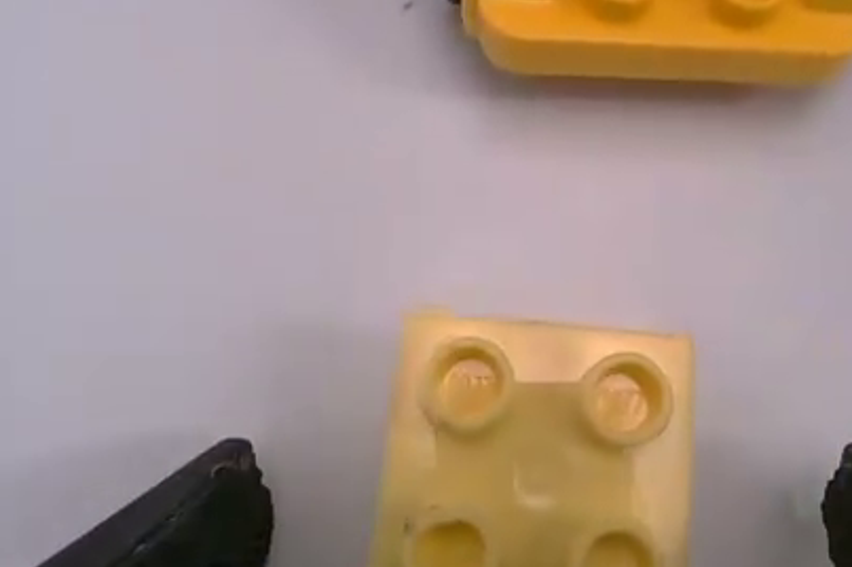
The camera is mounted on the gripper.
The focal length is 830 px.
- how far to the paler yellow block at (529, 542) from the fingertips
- 13 millimetres.
